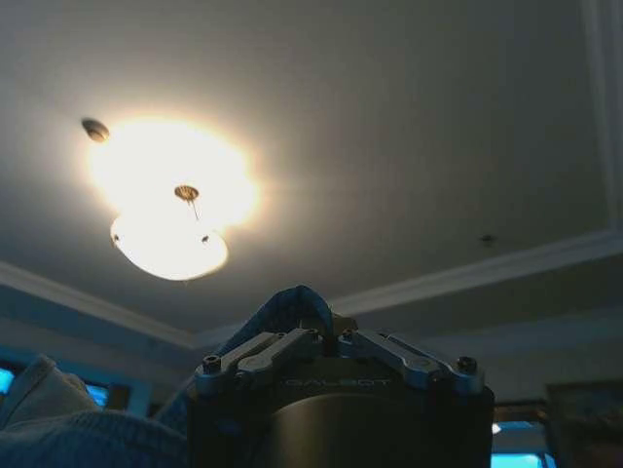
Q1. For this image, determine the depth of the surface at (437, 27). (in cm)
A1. 118.8 centimeters.

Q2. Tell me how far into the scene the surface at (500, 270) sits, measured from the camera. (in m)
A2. 2.217 meters.

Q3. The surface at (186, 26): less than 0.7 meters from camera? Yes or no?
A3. No.

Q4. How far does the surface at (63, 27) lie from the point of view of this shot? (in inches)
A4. 48.0 inches.

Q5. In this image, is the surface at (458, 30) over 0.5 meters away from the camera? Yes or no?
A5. Yes.

